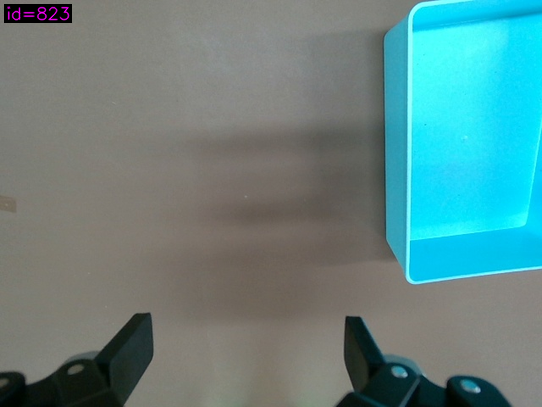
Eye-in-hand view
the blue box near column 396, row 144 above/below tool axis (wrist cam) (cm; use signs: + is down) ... -11
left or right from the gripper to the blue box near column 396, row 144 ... right
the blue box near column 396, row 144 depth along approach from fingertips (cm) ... 26
